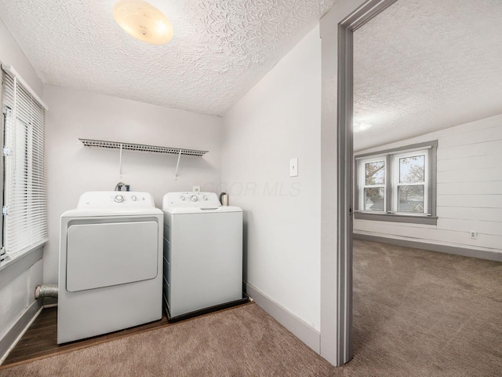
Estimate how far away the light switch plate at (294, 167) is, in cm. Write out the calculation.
Endpoints: (293, 158), (293, 176)
Real size ≈ 14.7 cm
Size in pixels = 176 − 158 = 18 px
Focal length ≈ 200 px
Distance = focal length × real size / size in pixels = 200 × 14.7 / 18 = 163.3 cm
